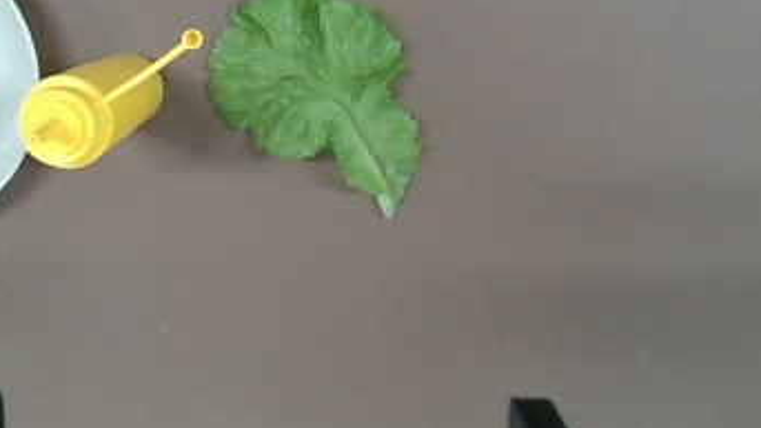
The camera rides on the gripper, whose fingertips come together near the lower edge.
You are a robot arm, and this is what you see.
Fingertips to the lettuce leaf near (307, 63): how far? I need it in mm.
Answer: 395 mm
